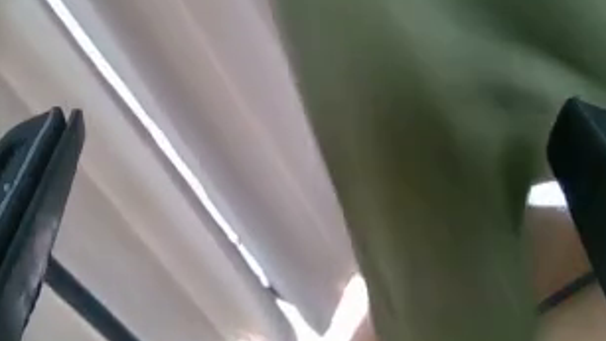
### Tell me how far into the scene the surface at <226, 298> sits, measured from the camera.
approximately 100.0 centimetres

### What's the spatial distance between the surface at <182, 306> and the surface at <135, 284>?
approximately 9.2 centimetres

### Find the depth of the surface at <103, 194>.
approximately 79.6 centimetres

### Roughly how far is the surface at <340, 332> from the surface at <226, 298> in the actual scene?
approximately 28.1 centimetres

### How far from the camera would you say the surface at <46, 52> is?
approximately 65.2 centimetres

